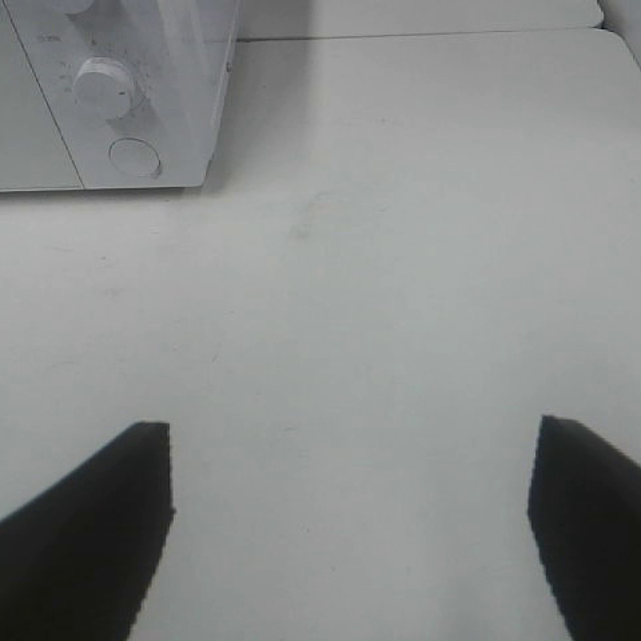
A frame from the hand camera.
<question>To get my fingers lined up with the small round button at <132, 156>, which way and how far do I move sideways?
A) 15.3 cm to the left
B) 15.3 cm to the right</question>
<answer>A</answer>
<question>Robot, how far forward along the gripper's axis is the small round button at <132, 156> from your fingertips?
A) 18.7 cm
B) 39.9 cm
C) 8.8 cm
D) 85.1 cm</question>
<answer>B</answer>
